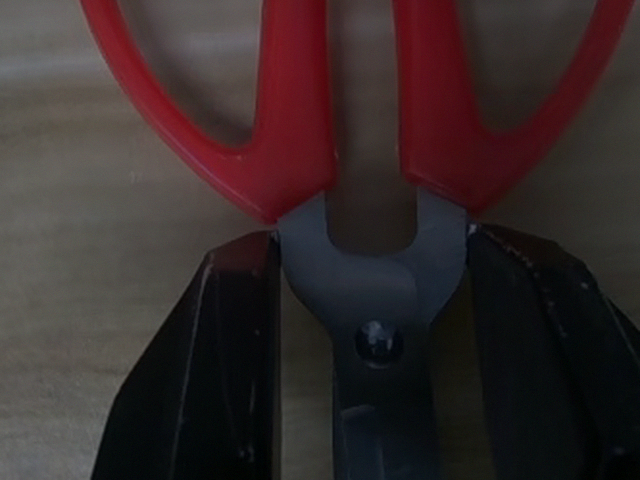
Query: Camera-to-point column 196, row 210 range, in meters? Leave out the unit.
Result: 0.115
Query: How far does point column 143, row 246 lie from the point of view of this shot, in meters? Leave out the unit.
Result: 0.115
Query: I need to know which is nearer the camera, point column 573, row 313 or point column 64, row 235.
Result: point column 573, row 313
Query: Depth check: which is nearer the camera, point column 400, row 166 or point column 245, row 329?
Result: point column 245, row 329
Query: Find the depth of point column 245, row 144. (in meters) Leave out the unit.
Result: 0.111
